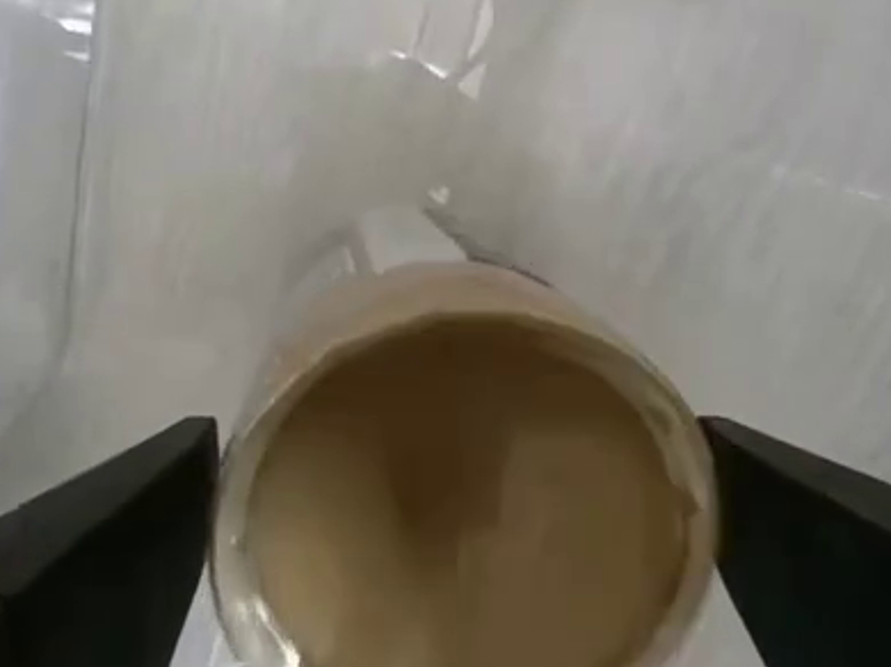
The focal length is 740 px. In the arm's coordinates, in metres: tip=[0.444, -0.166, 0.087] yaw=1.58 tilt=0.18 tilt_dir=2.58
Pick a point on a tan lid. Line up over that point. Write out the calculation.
Tan lid: pixel (458, 499)
Going straight down, the gripper lands at: (458, 447)
Gap right in the picture ~ -0.003 m
Gap up in the picture ~ 0.000 m
Picture right, in the arm's axes = (cos(yaw), sin(yaw)) = (cos(1.58), sin(1.58)) = (-0.009, 1.000)
Picture up, in the arm's axes = (-sin(yaw), cos(yaw)) = (-1.000, -0.009)
Move = gap right * picture right + gap up * picture up = -0.003 * (-0.009, 1.000) + 0.000 * (-1.000, -0.009) = (0.000, -0.003) m
Target = tip + move = (0.444, -0.166) + (0.000, -0.003) = (0.444, -0.169) m
Length of the move = sqrt(0.000**2 + (-0.003)**2) = 0.003 m
Lined up before the move (within 0.02 m)? 0.003 < 0.02, so yes
